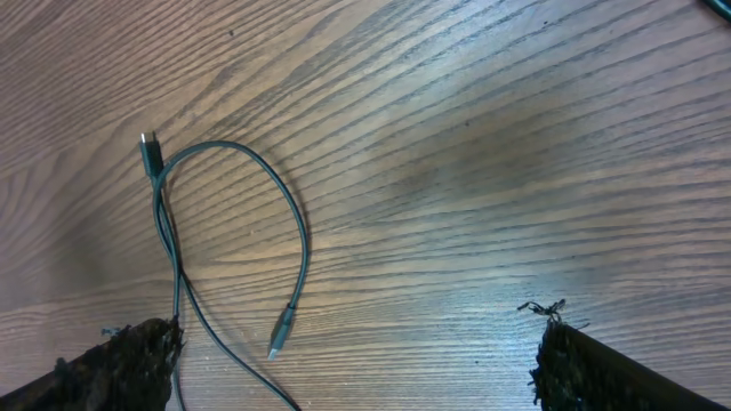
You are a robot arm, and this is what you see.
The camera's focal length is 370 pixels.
Q: Still short of the small plug near 282,327 after the jaws advance 7 cm straight ahead? (Y/N)
A: Y
Q: can u tell if the small plug near 282,327 is left or right of gripper
A: left
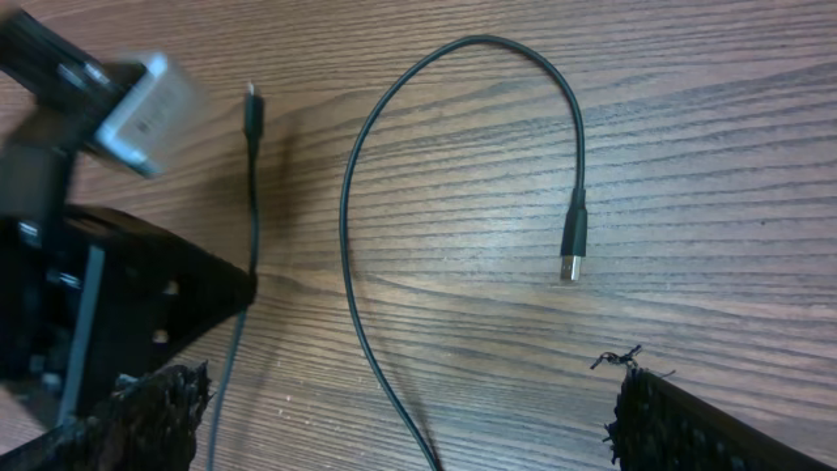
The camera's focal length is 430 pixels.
Q: Still short of the small plug near 573,244 after the jaws advance 10 cm straight ahead? (Y/N)
A: Y
Q: can u tell if the small plug near 573,244 is left or right of gripper
A: right
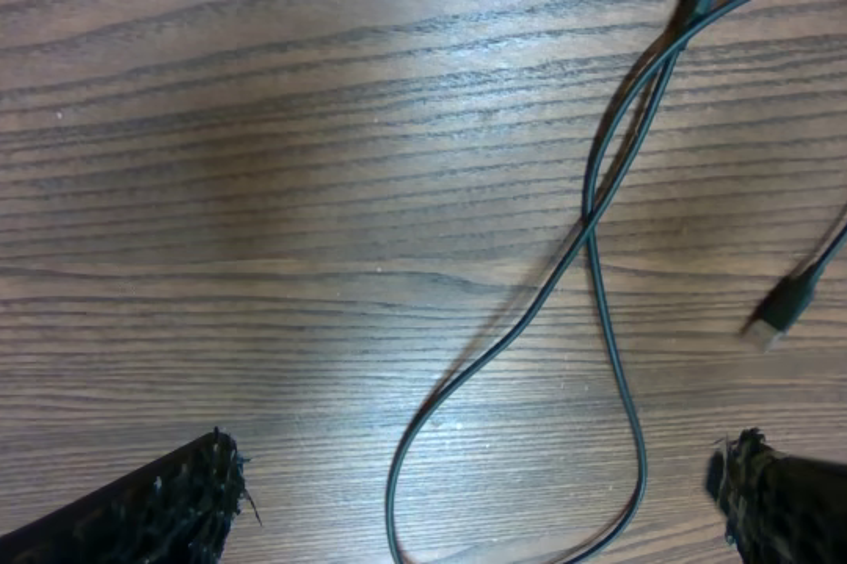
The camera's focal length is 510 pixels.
Q: Still short of the small plug near 786,303 after the jaws advance 20 cm straight ahead? (Y/N)
A: N
Q: can u tell if the small plug near 786,303 is left or right of gripper
A: right
